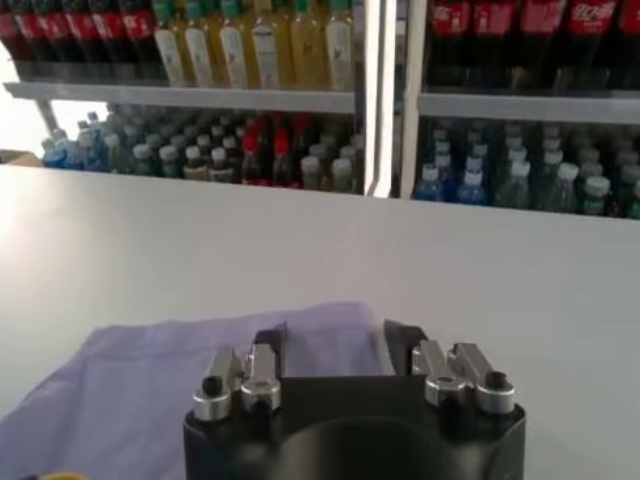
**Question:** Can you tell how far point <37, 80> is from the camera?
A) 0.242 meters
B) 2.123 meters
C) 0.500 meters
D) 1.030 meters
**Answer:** D)

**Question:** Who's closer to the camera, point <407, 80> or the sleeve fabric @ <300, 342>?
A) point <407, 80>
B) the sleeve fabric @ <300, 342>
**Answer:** B)

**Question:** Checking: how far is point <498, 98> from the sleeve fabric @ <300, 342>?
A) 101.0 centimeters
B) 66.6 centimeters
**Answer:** B)

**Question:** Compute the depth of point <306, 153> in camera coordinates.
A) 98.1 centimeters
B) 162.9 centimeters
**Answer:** A)

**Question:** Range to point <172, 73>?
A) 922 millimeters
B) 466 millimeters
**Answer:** A)

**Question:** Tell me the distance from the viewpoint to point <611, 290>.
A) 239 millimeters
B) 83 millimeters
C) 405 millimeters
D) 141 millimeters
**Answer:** A)

